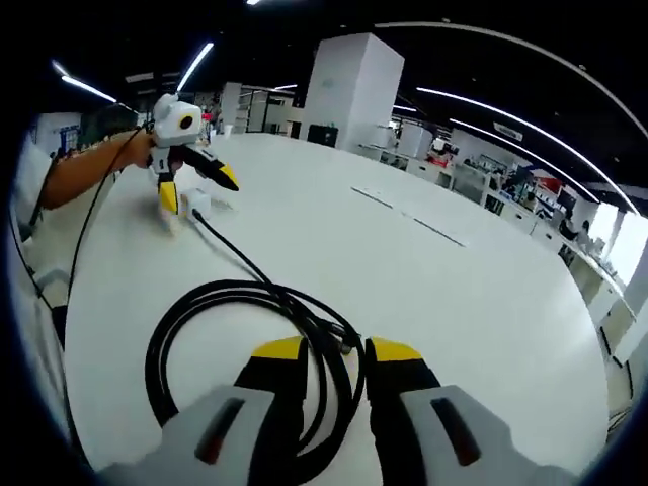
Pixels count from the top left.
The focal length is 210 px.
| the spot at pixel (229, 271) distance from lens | 19cm. |
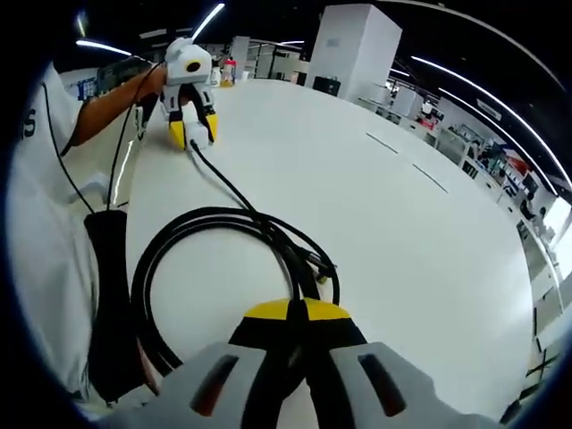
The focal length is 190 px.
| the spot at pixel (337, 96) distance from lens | 256cm. |
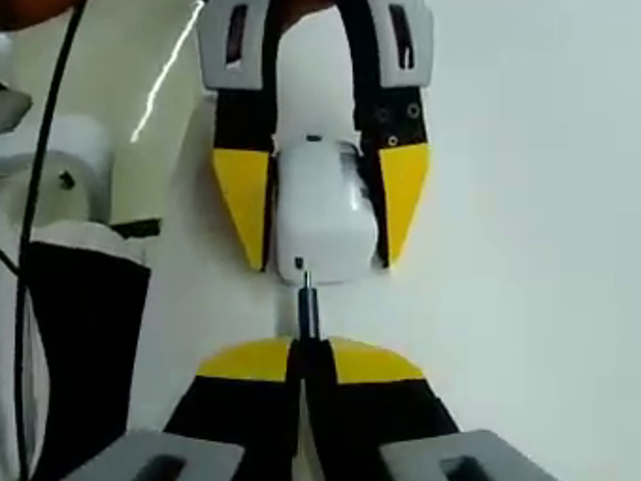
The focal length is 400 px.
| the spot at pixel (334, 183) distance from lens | 15cm. |
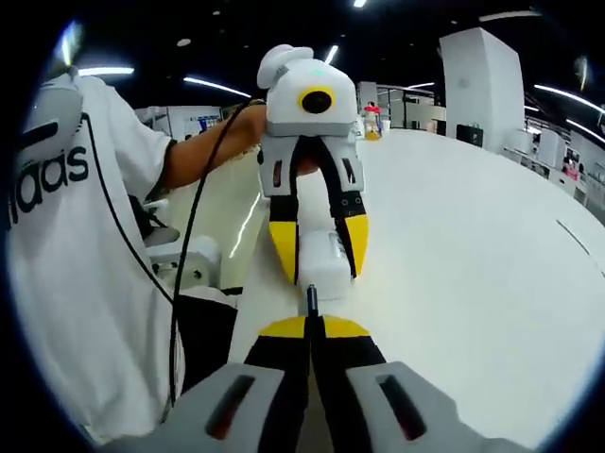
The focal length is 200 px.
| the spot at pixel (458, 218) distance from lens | 22cm. |
